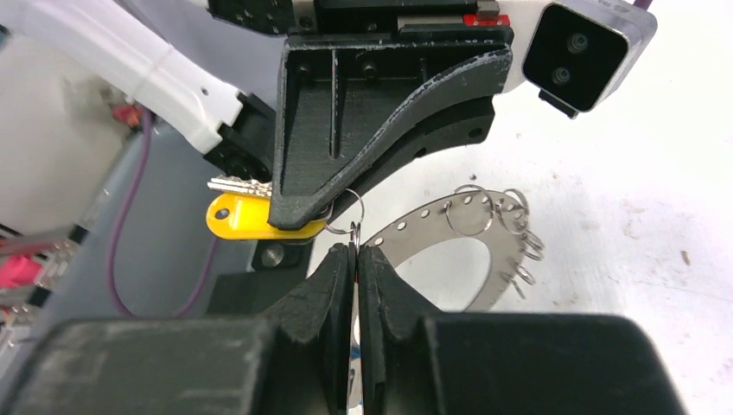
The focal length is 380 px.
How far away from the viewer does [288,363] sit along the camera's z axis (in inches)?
1.73

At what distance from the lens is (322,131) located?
156 mm

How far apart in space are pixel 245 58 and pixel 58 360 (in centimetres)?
71.4

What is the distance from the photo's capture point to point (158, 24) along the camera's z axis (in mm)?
593

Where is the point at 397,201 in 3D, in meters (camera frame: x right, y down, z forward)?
(0.039, -0.006, 0.436)

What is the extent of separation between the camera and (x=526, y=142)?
0.410 meters

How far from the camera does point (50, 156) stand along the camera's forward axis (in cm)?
216.1

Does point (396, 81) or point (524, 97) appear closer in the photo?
point (396, 81)

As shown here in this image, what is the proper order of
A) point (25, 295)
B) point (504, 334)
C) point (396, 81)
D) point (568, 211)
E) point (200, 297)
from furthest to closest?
1. point (25, 295)
2. point (200, 297)
3. point (568, 211)
4. point (396, 81)
5. point (504, 334)

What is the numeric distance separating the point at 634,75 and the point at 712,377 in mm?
307

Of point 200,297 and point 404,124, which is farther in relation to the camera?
point 200,297

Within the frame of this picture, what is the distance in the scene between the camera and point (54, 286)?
638 mm

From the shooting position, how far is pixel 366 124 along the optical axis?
157 millimetres

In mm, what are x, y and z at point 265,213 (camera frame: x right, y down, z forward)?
(-38, 2, 145)

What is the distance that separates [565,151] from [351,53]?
0.308 meters

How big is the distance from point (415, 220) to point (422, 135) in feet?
0.139

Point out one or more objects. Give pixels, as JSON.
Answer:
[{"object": "grey keyring", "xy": [449, 233]}]

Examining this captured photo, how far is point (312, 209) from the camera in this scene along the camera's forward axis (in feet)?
0.462
